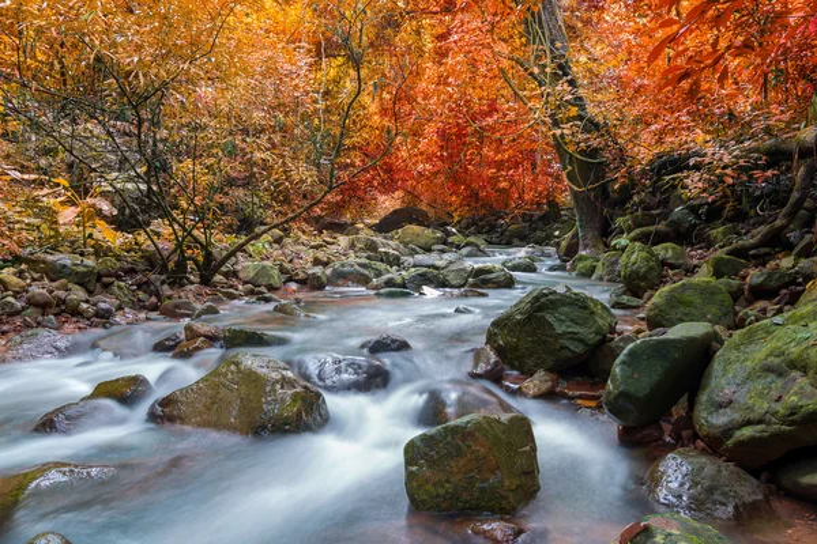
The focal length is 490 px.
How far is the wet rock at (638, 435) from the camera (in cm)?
326.6
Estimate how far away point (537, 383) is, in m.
4.043
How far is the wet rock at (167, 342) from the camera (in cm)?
521.1
